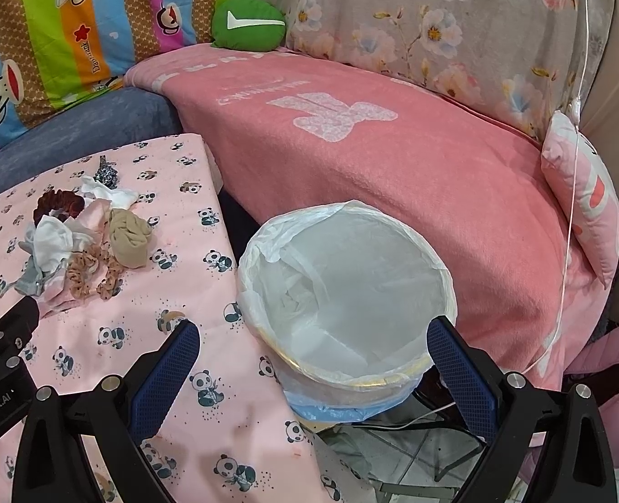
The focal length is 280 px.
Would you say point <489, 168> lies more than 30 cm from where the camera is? Yes.
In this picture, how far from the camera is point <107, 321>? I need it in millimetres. Roughly 242 mm.
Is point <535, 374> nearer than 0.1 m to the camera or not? No.
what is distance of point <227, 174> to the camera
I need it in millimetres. Roughly 636 mm.
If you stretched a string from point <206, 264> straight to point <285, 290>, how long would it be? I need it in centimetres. Roughly 15 cm.
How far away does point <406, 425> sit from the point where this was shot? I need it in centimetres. Roughly 79 cm.
